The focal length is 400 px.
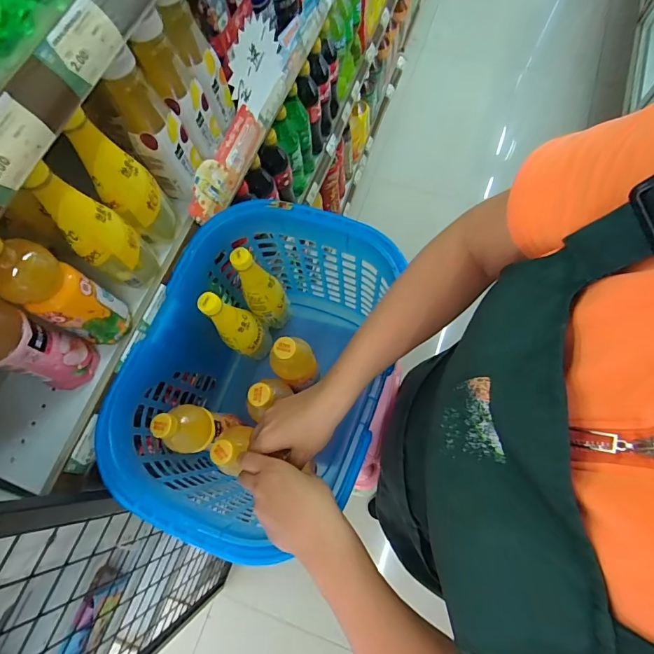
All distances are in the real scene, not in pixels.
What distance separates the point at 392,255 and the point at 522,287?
9.07 inches

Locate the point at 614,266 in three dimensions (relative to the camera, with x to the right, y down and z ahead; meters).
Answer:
(0.156, -0.033, 0.216)

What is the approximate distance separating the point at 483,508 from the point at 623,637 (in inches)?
3.25

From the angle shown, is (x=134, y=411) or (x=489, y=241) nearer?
(x=489, y=241)

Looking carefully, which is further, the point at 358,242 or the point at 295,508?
the point at 358,242

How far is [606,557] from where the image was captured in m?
0.182

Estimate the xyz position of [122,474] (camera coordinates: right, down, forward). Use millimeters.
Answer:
(-231, 166, 449)

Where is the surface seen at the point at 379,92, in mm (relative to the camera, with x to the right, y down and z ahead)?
(201, -890, 1513)

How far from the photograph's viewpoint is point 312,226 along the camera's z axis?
530mm

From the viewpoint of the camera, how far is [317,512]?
14.38 inches

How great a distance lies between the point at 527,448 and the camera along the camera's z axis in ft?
0.733

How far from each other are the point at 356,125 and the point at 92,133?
1.140 meters

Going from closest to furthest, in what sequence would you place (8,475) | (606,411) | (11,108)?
(606,411)
(11,108)
(8,475)

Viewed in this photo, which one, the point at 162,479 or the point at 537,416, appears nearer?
the point at 537,416

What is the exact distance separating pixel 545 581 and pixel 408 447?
24.0cm

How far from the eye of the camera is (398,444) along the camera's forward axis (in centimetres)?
47.7

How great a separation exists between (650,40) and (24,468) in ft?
7.935

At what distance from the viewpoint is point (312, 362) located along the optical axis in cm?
56.3

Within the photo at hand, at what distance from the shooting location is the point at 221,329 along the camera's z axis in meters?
0.589

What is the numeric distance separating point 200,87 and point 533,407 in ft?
1.726

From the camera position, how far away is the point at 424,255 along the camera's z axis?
39.5 centimetres

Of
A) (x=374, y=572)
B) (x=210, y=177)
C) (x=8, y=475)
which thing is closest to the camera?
(x=374, y=572)

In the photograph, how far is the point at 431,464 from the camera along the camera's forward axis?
11.50 inches
